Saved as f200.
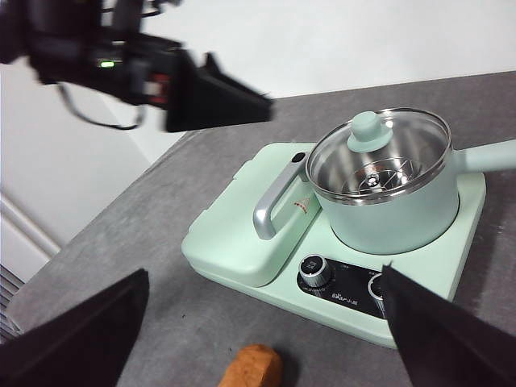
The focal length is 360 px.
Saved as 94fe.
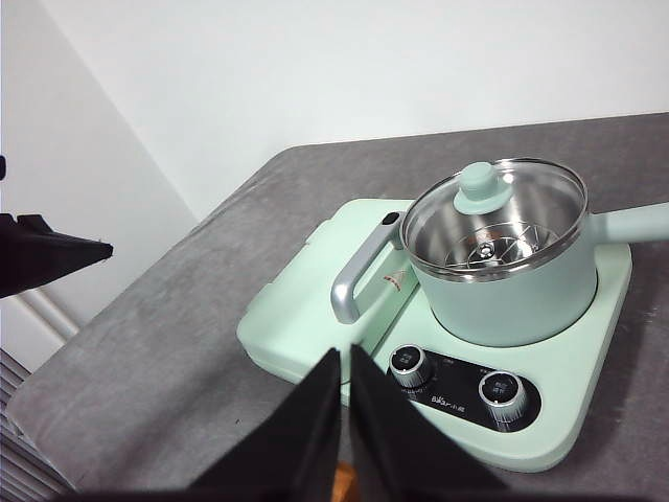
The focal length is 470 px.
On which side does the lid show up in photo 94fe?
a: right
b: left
a
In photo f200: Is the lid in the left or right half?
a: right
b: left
a
